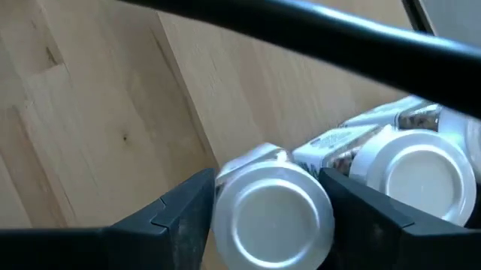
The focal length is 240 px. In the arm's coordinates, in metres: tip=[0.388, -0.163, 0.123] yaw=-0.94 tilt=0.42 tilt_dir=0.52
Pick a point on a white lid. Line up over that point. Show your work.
White lid: at (273, 223)
Where the gripper would land: (268, 177)
Gap right in the picture ~ -0.003 m
Gap up in the picture ~ -0.013 m
Picture right, in the arm's axes = (cos(yaw), sin(yaw)) = (cos(-0.94), sin(-0.94)) = (0.590, -0.808)
Picture up, in the arm's axes = (-sin(yaw), cos(yaw)) = (0.808, 0.590)
Move = gap right * picture right + gap up * picture up = -0.003 * (0.590, -0.808) + (-0.013) * (0.808, 0.590) = (-0.012, -0.005) m
Target = tip + move = (0.388, -0.163) + (-0.012, -0.005) = (0.376, -0.168) m
Distance to move = sqrt((-0.012)**2 + (-0.005)**2) = 0.013 m
Lined up before the move (within 0.02 m)? 0.013 < 0.02, so yes
